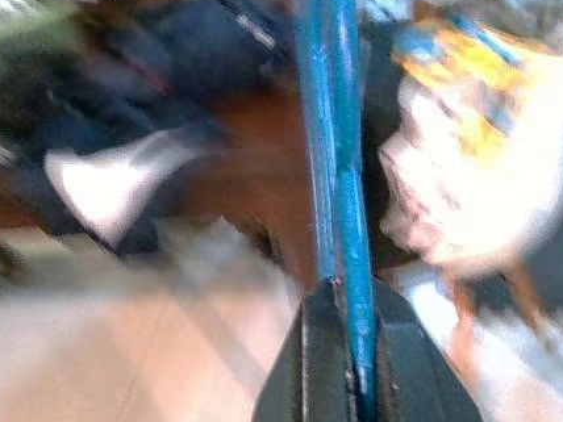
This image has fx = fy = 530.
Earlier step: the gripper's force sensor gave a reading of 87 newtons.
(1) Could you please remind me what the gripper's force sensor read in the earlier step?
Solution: The force sensor read 87 newtons.
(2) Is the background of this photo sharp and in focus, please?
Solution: No, the background is heavily blurred.
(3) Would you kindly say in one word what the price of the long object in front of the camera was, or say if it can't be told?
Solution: Unknown
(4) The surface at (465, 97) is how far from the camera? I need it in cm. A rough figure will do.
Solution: 62 centimetres.
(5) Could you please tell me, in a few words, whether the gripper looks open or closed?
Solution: Closed, or nearly so
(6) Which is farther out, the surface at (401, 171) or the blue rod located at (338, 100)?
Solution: The surface at (401, 171).
